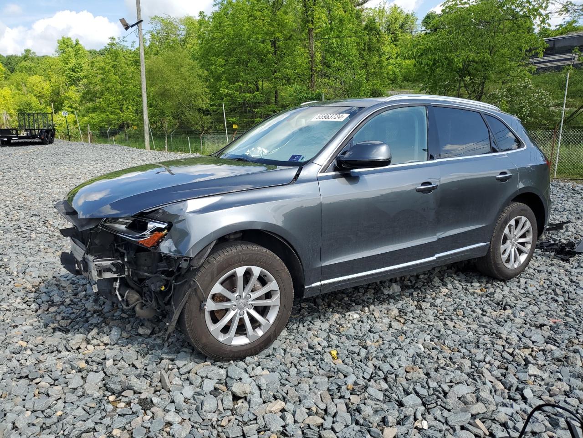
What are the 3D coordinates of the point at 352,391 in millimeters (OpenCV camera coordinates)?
(401, 1124, 3027)

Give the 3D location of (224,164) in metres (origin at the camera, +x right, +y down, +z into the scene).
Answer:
(-0.56, -0.46, 3.89)

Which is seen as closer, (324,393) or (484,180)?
(324,393)

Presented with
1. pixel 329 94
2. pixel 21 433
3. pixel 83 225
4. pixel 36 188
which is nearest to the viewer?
pixel 21 433

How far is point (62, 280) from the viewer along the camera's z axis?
4812mm

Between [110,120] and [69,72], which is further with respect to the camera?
[69,72]

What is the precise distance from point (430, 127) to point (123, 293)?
117 inches

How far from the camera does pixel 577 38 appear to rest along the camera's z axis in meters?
44.8

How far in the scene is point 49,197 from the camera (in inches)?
382

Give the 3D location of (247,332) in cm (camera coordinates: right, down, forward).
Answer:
(-31, 81, 329)

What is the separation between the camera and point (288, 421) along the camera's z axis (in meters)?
2.72

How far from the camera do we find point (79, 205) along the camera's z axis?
131 inches

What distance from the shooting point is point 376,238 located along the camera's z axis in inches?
149

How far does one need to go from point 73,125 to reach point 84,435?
64651 millimetres

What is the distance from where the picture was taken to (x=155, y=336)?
3.65 metres

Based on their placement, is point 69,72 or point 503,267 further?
point 69,72

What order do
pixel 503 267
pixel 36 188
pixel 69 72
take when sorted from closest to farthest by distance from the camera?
pixel 503 267 → pixel 36 188 → pixel 69 72

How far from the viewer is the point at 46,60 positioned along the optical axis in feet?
251

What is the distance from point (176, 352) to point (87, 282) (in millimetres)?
1823

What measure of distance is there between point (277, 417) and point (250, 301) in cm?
81

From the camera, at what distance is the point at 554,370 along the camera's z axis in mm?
3285

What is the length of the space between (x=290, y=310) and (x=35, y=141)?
30822mm

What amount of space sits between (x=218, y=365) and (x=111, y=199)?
1.37 m
